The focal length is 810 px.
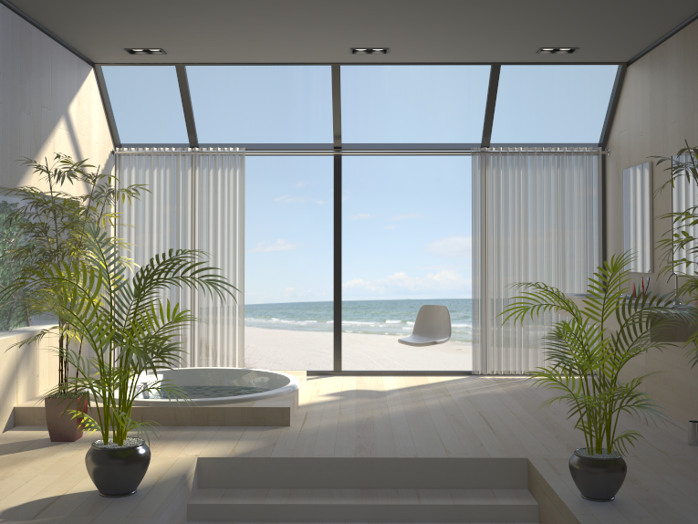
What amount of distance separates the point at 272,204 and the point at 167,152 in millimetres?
10209

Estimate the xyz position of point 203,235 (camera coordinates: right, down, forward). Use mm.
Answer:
(-1340, -249, 7415)

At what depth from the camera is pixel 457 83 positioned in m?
17.6

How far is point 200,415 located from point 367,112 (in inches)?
520

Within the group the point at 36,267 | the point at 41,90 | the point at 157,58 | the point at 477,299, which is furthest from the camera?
the point at 477,299

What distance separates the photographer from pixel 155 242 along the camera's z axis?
7.44 meters

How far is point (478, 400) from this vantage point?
6.27 m

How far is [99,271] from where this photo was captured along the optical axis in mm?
3700

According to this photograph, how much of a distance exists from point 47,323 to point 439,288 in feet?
40.6

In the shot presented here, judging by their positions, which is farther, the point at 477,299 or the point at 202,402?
the point at 477,299

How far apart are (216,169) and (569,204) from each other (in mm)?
3252

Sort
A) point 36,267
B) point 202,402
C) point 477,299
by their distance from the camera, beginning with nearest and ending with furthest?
point 36,267 < point 202,402 < point 477,299

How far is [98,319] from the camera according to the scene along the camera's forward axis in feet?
12.2

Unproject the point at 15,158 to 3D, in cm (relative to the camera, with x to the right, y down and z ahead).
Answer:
(-221, -69, 534)

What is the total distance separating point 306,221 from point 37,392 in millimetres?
12160

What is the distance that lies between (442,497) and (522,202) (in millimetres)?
3705

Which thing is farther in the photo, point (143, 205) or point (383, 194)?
point (383, 194)

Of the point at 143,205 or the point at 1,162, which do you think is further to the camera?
the point at 143,205

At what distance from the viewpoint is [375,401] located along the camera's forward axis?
623 cm

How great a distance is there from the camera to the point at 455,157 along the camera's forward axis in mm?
17604

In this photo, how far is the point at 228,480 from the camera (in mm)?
4536

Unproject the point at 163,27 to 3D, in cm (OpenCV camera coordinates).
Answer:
(-133, -168, 576)

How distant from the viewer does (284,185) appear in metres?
17.6
